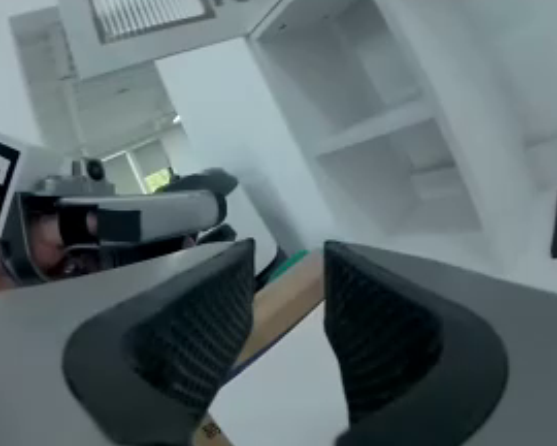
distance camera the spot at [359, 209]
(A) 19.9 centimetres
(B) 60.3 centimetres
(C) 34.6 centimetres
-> (B)
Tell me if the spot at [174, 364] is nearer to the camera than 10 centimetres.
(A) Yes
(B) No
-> (A)
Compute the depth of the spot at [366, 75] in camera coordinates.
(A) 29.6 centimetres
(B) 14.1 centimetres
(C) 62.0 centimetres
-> (C)
